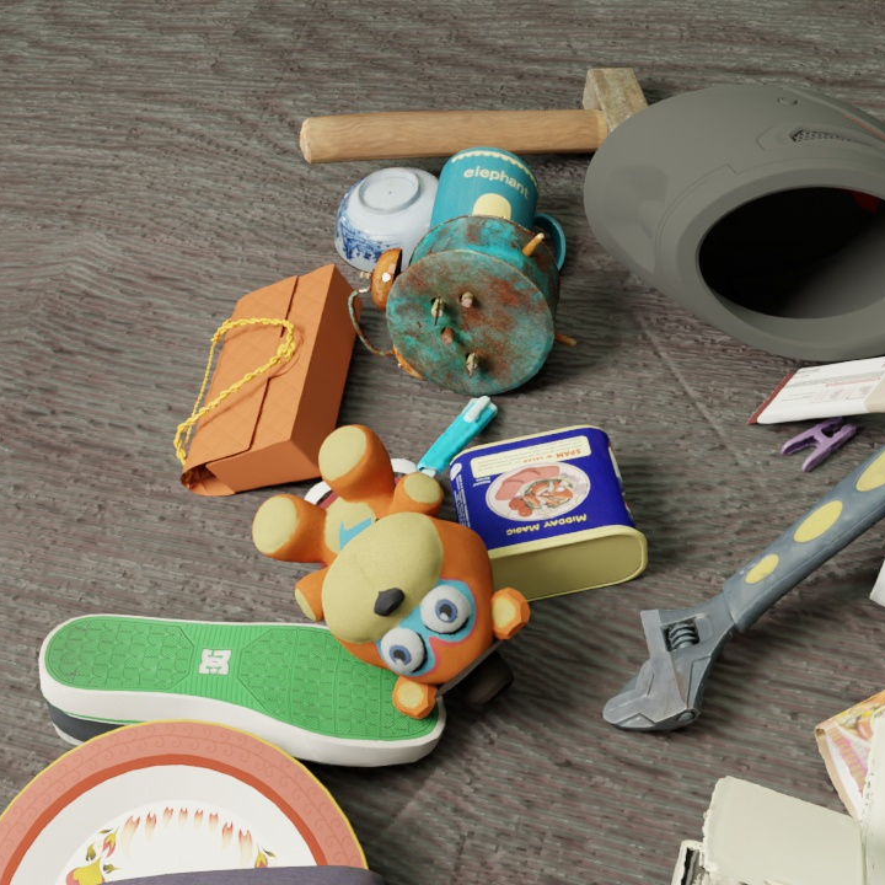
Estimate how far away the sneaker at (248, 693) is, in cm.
67.5
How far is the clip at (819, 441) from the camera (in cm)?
75.4
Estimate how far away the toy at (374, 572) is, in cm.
65.7
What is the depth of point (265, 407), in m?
0.810
